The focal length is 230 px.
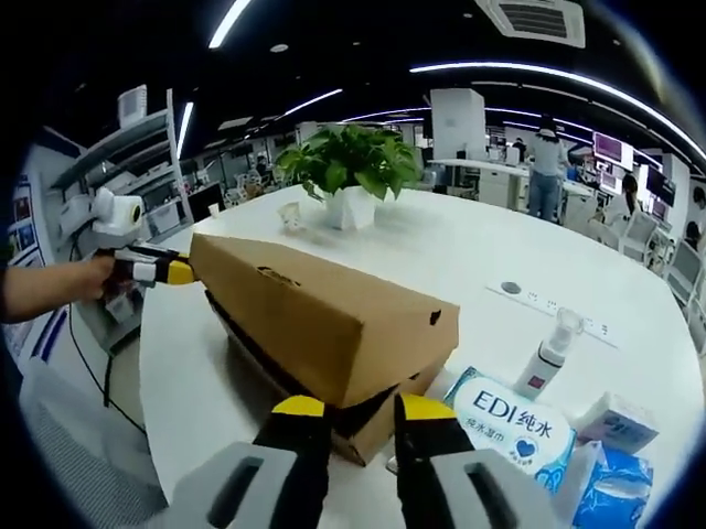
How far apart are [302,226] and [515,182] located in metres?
3.09

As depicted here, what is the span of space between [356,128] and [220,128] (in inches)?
249.29

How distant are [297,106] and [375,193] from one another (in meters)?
6.02

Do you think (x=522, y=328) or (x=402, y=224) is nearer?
(x=522, y=328)

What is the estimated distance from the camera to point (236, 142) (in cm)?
484.0

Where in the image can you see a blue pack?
[618, 490]

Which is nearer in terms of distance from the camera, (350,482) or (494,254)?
(350,482)

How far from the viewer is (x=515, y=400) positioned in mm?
142

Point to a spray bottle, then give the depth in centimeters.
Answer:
(548, 358), 14.5 centimeters

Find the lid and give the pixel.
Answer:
[320, 309]

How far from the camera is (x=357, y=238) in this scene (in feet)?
1.95

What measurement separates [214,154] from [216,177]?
0.70 m

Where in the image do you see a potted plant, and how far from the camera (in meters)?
(351, 165), 0.509 meters

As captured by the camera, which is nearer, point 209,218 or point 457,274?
point 457,274

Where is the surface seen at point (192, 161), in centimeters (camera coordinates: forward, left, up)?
(433.9, 460.9, 336.1)

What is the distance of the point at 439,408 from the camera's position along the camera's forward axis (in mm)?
91

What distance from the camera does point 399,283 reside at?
40.4 centimetres

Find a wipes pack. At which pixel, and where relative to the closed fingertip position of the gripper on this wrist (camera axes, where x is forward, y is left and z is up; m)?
(507, 424), offset (-0.003, -0.096, -0.048)

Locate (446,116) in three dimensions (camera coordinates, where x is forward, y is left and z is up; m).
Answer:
(3.966, -1.863, 3.817)

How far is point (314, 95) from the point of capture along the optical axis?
13.199 feet

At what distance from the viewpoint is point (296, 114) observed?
496.6 cm

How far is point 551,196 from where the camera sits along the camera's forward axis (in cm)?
174.7

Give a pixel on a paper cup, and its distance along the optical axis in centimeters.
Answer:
(290, 215), 66.3 centimeters
